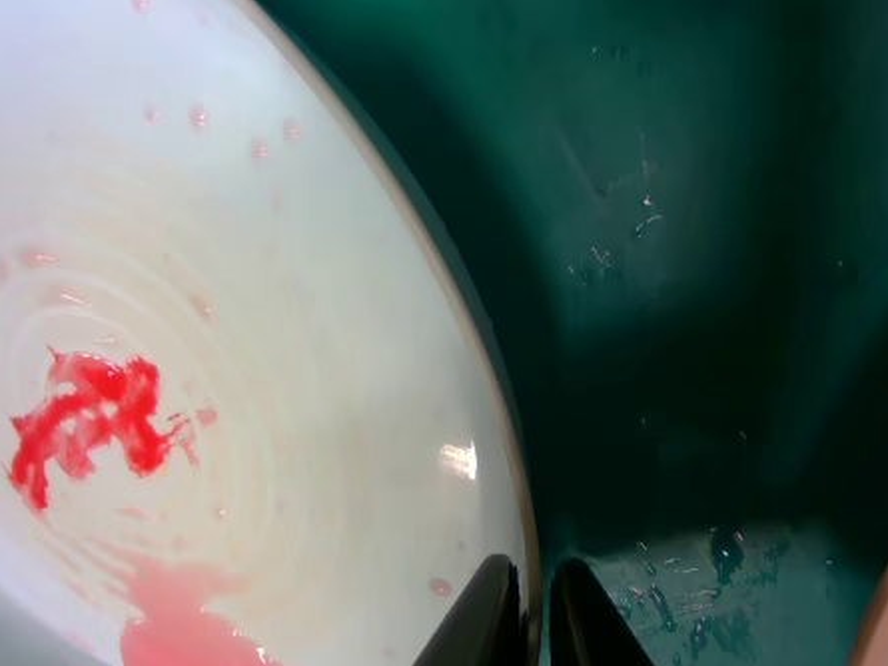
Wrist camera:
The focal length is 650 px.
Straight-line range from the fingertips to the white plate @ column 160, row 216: 7.9 cm.
